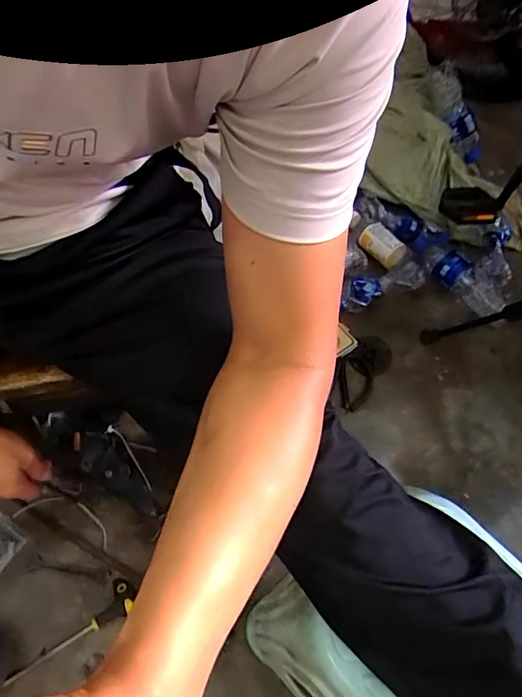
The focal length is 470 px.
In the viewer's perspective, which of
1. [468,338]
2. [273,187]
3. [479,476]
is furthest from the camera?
[468,338]

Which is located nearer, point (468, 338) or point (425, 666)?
point (425, 666)

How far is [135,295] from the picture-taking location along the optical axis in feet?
1.46

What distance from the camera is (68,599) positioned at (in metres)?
0.63

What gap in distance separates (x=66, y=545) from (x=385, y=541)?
1.574 ft

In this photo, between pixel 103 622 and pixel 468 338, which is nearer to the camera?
pixel 103 622

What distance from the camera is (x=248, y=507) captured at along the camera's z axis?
278 millimetres

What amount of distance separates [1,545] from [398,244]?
2.724 feet

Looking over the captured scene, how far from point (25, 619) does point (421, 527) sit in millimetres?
547

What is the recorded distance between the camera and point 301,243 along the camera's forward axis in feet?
0.91

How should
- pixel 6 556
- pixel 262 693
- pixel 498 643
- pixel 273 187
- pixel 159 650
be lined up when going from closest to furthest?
pixel 159 650, pixel 273 187, pixel 498 643, pixel 262 693, pixel 6 556

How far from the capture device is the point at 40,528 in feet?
2.21

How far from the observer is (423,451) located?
0.76 metres

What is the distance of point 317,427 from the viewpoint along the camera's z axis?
1.073 feet

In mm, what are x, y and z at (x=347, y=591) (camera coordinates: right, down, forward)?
(72, 201, 392)

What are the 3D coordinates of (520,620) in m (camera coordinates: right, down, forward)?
(0.204, 0.214, 0.372)

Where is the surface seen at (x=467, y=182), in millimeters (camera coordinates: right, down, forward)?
(446, -359, 1021)

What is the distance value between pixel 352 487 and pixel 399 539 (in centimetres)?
5.9

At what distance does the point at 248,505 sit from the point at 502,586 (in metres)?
0.25

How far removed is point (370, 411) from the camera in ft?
2.64

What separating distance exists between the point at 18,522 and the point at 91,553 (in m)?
0.12

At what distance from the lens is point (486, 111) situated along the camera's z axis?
4.000ft
